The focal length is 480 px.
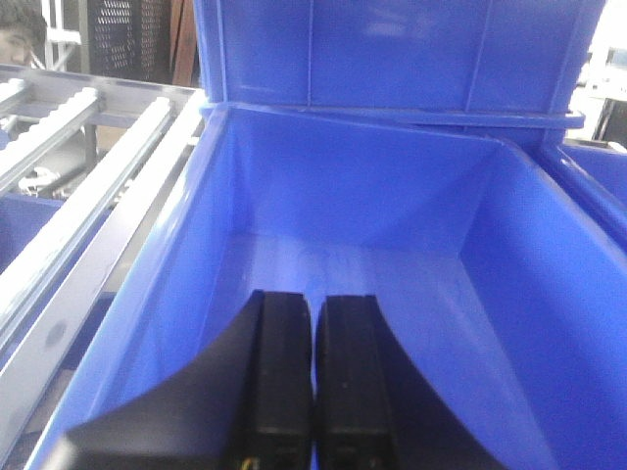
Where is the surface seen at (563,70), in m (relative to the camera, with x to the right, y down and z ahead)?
(0.306, -0.165, 0.567)

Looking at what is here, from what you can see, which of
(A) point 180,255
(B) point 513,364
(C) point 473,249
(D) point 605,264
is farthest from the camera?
(C) point 473,249

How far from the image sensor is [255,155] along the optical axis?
1.924 feet

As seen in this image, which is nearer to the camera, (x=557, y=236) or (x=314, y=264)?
(x=557, y=236)

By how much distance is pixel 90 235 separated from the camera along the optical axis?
65.5 centimetres

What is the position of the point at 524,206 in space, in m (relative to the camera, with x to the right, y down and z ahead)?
(0.233, -0.006, 0.507)

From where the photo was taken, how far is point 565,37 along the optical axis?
1.799 ft

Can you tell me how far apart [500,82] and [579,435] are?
0.383 metres

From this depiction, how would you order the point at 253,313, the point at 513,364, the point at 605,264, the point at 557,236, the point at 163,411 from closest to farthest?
the point at 163,411 → the point at 253,313 → the point at 605,264 → the point at 557,236 → the point at 513,364

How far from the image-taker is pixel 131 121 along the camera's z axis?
1072 millimetres

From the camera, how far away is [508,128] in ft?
1.956

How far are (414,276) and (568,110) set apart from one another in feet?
0.904

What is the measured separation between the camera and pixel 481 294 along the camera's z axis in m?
0.576

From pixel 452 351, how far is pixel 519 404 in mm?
78

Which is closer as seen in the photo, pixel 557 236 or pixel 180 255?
pixel 180 255

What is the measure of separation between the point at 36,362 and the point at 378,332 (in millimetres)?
395

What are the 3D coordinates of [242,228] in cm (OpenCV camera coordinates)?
(-7.8, 2.1, 63.2)

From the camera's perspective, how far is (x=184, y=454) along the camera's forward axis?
0.058 m

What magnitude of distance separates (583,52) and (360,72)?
0.835ft

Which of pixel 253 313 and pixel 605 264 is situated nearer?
pixel 253 313

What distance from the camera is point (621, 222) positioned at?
433 millimetres

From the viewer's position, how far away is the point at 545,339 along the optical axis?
0.445 metres

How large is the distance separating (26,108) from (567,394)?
3.616ft
